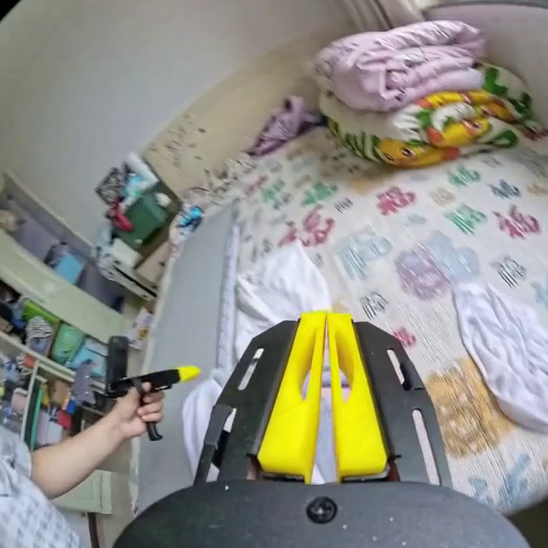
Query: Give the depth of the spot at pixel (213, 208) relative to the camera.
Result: ~1.71 m
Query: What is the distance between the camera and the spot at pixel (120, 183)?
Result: ~2.17 m
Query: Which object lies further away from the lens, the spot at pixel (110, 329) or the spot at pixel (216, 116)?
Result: the spot at pixel (110, 329)
